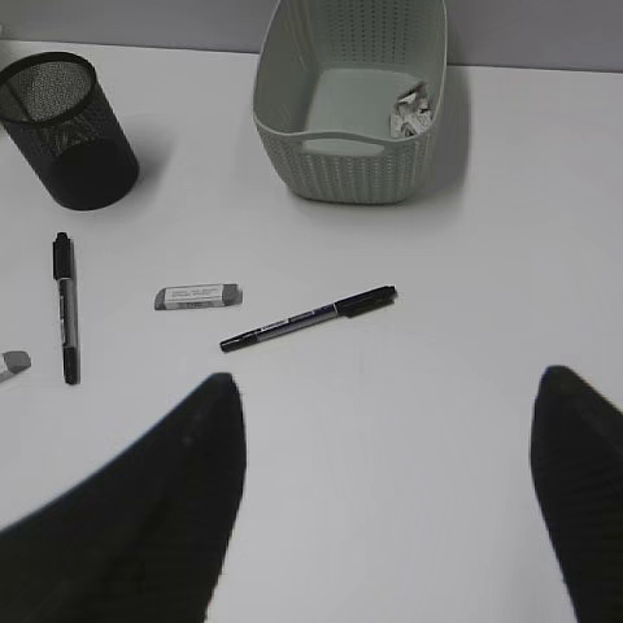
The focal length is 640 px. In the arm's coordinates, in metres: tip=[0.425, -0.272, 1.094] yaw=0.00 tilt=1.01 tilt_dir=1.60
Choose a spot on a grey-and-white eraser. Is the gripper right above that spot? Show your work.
Grey-and-white eraser: pixel (214, 295)
Going straight down, the gripper lands at: (405, 621)
Gap right in the picture: about -0.141 m
Gap up in the picture: about 0.223 m
Picture right, in the arm's axes = (cos(yaw), sin(yaw)) = (cos(0.00), sin(0.00)) = (1.000, 0.000)
Picture up, in the arm's axes = (-sin(yaw), cos(yaw)) = (0.000, 1.000)
Move = gap right * picture right + gap up * picture up = -0.141 * (1.000, 0.000) + 0.223 * (0.000, 1.000) = (-0.141, 0.223) m
Target = tip + move = (0.425, -0.272) + (-0.141, 0.223) = (0.284, -0.049) m
Distance to move = sqrt((-0.141)^2 + 0.223^2) = 0.264 m
Lined up (within 0.02 m)? 0.264 >= 0.02, so no
